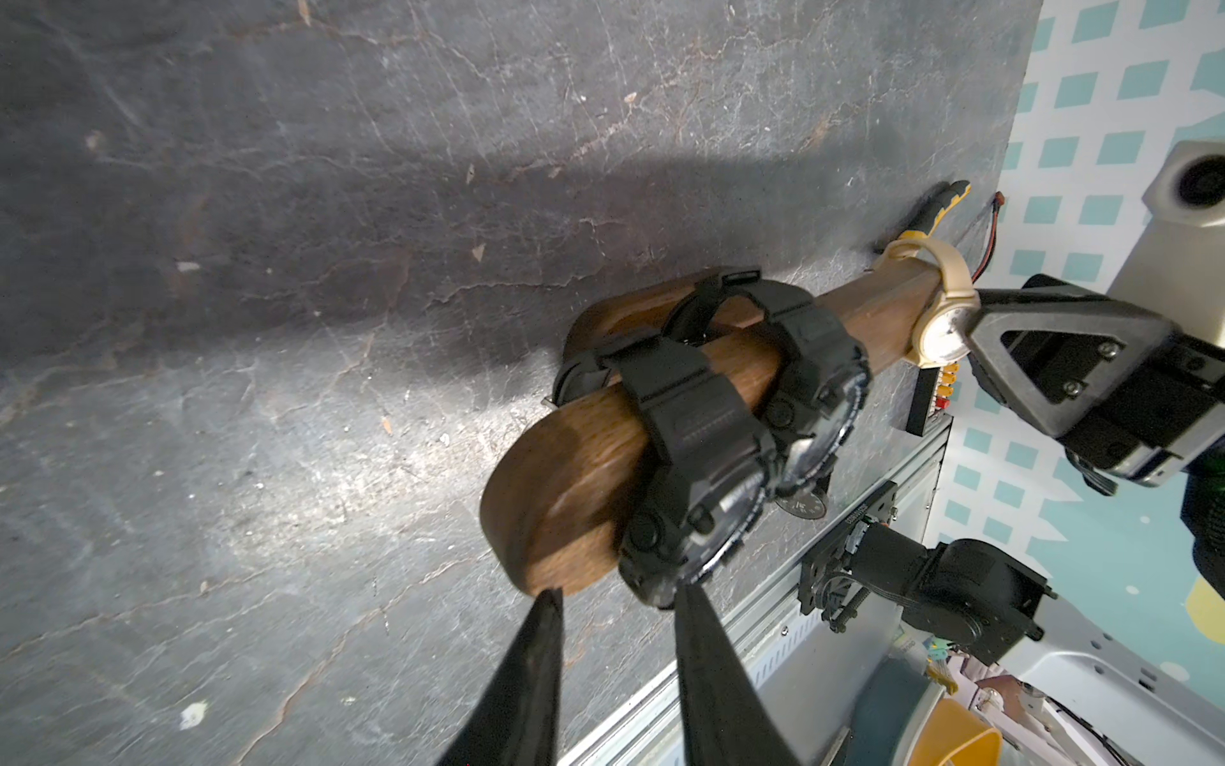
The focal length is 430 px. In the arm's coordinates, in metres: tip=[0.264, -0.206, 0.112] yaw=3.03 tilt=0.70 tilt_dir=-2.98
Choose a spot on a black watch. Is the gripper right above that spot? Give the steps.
Black watch: pixel (814, 405)
Where the gripper would land: (577, 571)
Offset right in the image ≈ 0.071 m
Offset up in the image ≈ 0.030 m
Image right, in the arm's axes = (cos(yaw), sin(yaw)) = (cos(3.03), sin(3.03)) = (-0.994, 0.111)
Image up, in the arm's axes = (-sin(yaw), cos(yaw)) = (-0.111, -0.994)
Move = offset right · image right + offset up · image up = 0.071 · (-0.994, 0.111) + 0.030 · (-0.111, -0.994) = (-0.074, -0.022) m
Target = tip + move = (0.264, -0.206) + (-0.074, -0.022) = (0.190, -0.228) m
Distance to move = √((-0.074)² + (-0.022)²) = 0.077 m
Lined up (within 0.02 m)? 0.077 ≥ 0.02, so no
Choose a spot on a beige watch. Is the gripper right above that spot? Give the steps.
Beige watch: pixel (938, 339)
Where the gripper would land: (577, 571)
Offset right in the image ≈ 0.215 m
Offset up in the image ≈ 0.027 m
Image right, in the arm's axes = (cos(yaw), sin(yaw)) = (cos(3.03), sin(3.03)) = (-0.994, 0.111)
Image up, in the arm's axes = (-sin(yaw), cos(yaw)) = (-0.111, -0.994)
Move = offset right · image right + offset up · image up = 0.215 · (-0.994, 0.111) + 0.027 · (-0.111, -0.994) = (-0.217, -0.003) m
Target = tip + move = (0.264, -0.206) + (-0.217, -0.003) = (0.047, -0.209) m
Distance to move = √((-0.217)² + (-0.003)²) = 0.217 m
Lined up (within 0.02 m)? 0.217 ≥ 0.02, so no
